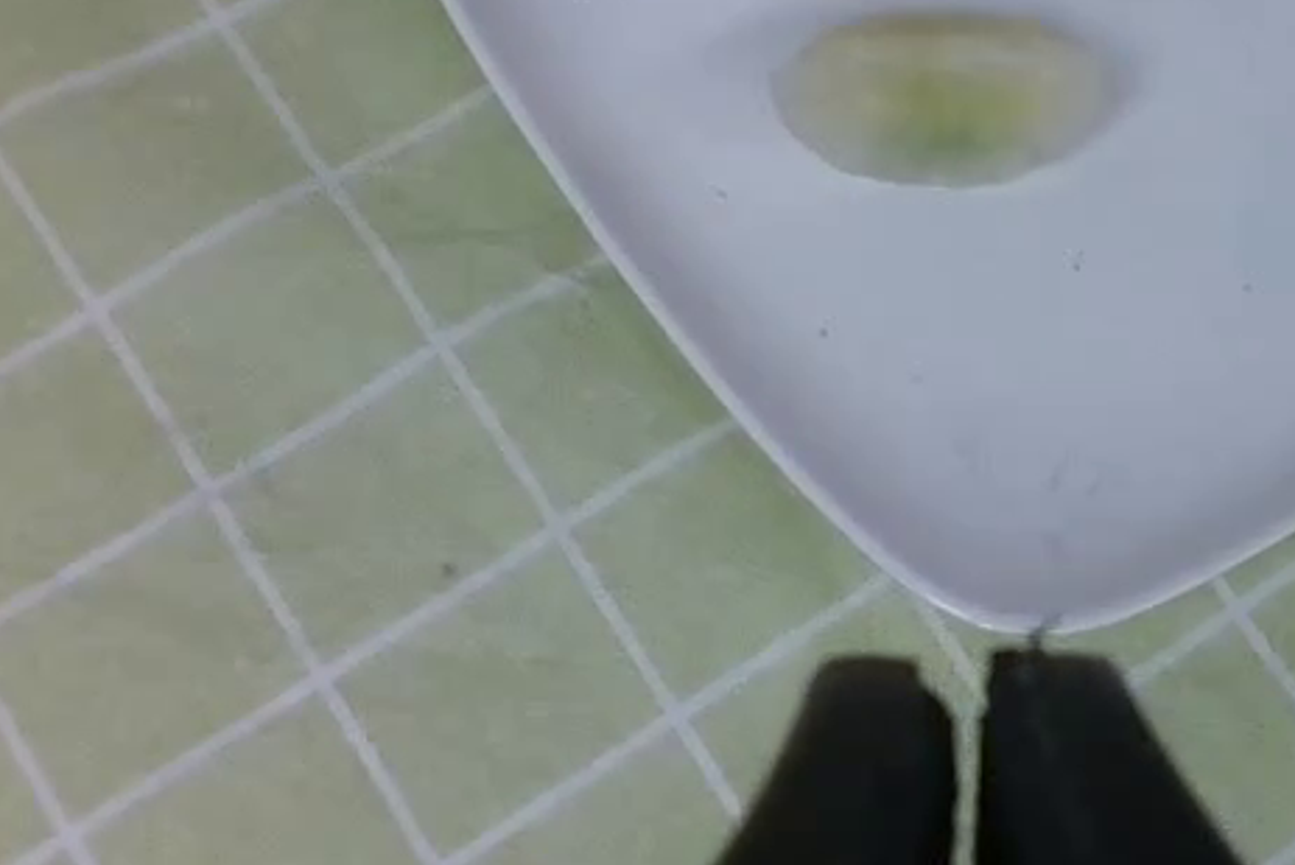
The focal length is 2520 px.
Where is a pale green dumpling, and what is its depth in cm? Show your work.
Pixel: (938, 102)
Edges: (776, 100), (1109, 100)
Apparent size = 1109 - 776 = 333 px
Actual size ≈ 6.5 cm
Depth = focal length × actual size / apparent size = 2520 × 6.5 / 333 = 49.2 cm
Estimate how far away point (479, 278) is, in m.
0.464
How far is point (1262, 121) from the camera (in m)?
0.482
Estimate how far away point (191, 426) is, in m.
0.453
